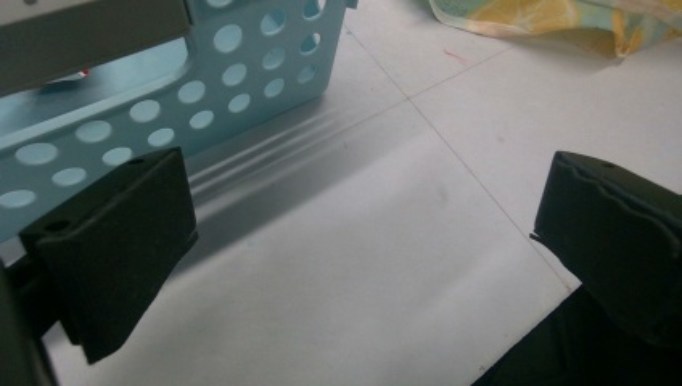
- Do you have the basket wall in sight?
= yes
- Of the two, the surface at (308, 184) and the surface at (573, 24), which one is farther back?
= surface at (573, 24)
